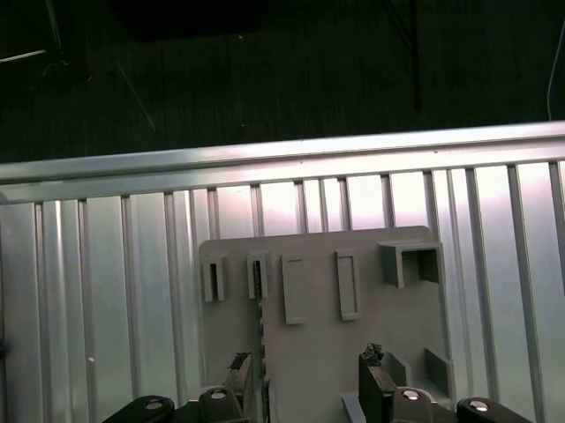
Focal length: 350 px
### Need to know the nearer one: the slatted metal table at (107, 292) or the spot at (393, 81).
the slatted metal table at (107, 292)

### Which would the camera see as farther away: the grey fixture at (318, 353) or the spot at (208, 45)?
the spot at (208, 45)

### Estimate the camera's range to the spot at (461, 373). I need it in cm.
31.3 cm

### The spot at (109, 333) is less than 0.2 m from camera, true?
nope

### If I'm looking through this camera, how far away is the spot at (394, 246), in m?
0.276 m

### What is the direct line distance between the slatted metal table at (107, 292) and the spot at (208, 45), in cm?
104.9 cm

